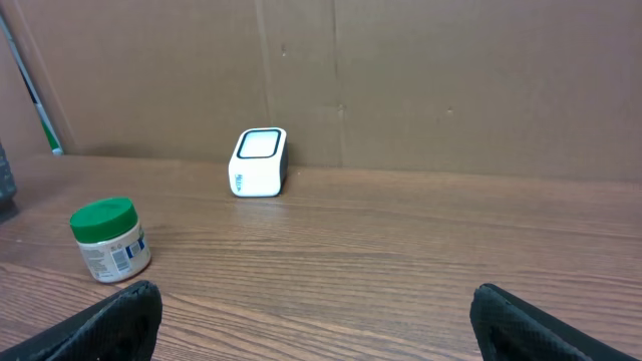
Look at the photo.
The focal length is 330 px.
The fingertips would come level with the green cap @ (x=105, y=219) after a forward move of 24 centimeters.
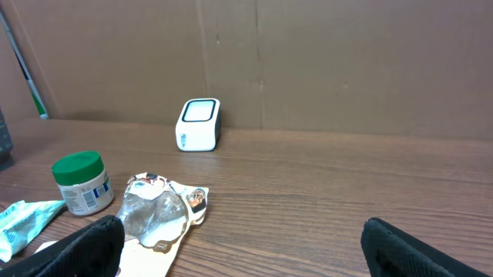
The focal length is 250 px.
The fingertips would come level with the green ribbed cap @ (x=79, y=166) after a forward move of 24 centimeters.
